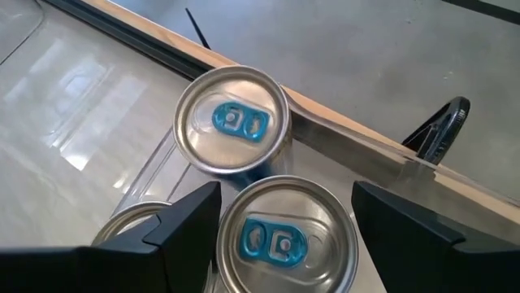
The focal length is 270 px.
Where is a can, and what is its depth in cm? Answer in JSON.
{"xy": [231, 118], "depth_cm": 11.1}
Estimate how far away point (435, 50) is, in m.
1.035
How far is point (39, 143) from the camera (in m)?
0.278
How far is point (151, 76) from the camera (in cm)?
29.1
